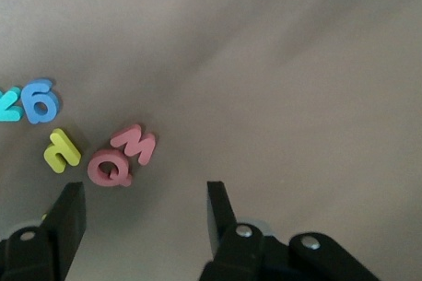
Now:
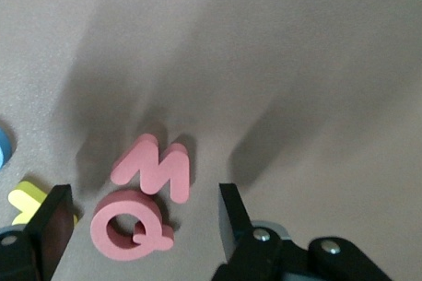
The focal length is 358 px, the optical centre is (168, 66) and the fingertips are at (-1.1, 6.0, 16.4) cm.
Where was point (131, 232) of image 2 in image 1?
[109, 172]
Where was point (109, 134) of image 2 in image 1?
[112, 111]
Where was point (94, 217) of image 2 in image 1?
[92, 159]
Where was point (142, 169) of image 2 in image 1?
[128, 142]
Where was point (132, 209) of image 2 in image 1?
[115, 161]
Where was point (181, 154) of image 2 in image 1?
[152, 140]
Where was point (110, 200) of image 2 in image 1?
[104, 152]
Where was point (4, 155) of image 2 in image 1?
[56, 113]
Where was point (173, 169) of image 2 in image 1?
[145, 146]
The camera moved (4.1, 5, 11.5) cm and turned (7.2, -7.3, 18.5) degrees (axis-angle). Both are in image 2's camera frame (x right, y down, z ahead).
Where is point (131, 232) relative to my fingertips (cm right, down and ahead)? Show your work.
Match in image 1: (109, 172)
Lens distortion: small
With the camera's turn undone = (109, 172) rotated by (-7.2, 7.3, -18.5) degrees = (198, 228)
Parallax in x = 198 - 131 = 67 px
Pixels from centre = 198 - 168 = 30 px
Depth = (focal length * move right - pixels from centre * move ahead) / parallax = (358 * 4.1 - 30 * 11.5) / 67 = (1467.8 - 345) / 67 = 1122.8 / 67 = 16.8 cm
Right of the camera = (x - centre x) * depth / focal length = (131 - 168) * 16.8 / 358 = -1.7 cm
Down from the camera = (y - centre y) * depth / focal length = (232 - 66) * 16.8 / 358 = 7.8 cm
From the fingertips = (right, down, depth) - fingertips = (-1.7, 7.8, 16.8) - (-1.1, 6.0, 16.4) = (-0.6, 1.8, 0.4) cm
Between the fingers? no
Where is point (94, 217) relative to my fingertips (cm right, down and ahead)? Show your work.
Match in image 1: (92, 159)
Lens distortion: small
With the camera's turn undone = (92, 159) rotated by (-7.2, 7.3, -18.5) degrees = (177, 219)
Parallax in x = 177 - 94 = 83 px
Pixels from centre = 177 - 168 = 9 px
Depth = (focal length * move right - pixels from centre * move ahead) / parallax = (358 * 4.1 - 9 * 11.5) / 83 = (1467.8 - 103.5) / 83 = 1364.3 / 83 = 16.4 cm
Right of the camera = (x - centre x) * depth / focal length = (94 - 168) * 16.4 / 358 = -3.4 cm
Down from the camera = (y - centre y) * depth / focal length = (217 - 66) * 16.4 / 358 = 6.9 cm
From the fingertips = (right, down, depth) - fingertips = (-3.4, 6.9, 16.4) - (-1.1, 6.0, 16.4) = (-2.3, 0.9, 0.0) cm
Between the fingers? maybe
